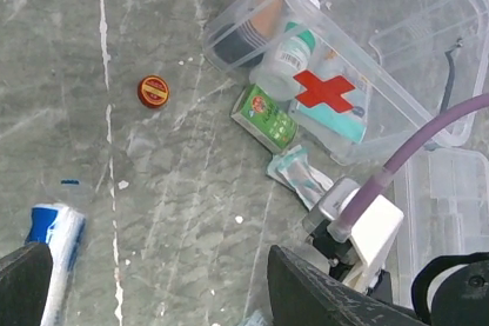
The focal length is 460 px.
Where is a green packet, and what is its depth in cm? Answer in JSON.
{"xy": [256, 112], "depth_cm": 40.7}
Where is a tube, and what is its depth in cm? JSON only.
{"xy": [340, 227], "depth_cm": 25.9}
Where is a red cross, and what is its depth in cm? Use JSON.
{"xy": [327, 92], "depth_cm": 38.7}
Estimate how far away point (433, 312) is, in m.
0.220
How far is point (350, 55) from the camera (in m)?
0.332
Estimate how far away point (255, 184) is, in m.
0.423
